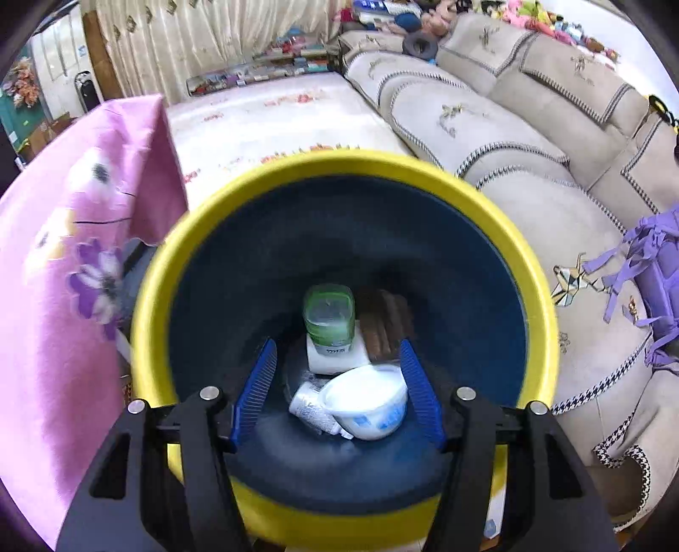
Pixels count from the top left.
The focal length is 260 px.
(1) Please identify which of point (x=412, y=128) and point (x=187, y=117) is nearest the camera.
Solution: The nearer one is point (x=412, y=128).
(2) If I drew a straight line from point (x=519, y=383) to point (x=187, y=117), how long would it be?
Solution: It's about 79.1 inches.
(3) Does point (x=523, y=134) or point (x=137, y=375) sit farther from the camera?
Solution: Point (x=523, y=134) is farther.
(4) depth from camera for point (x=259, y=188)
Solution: Point (x=259, y=188) sits about 6.4 inches away.
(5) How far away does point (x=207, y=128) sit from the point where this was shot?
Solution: I'd estimate 45.6 inches.
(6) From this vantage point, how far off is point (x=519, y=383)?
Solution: Estimated at 4.3 inches.
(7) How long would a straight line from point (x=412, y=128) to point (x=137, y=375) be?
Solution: roughly 41.1 inches
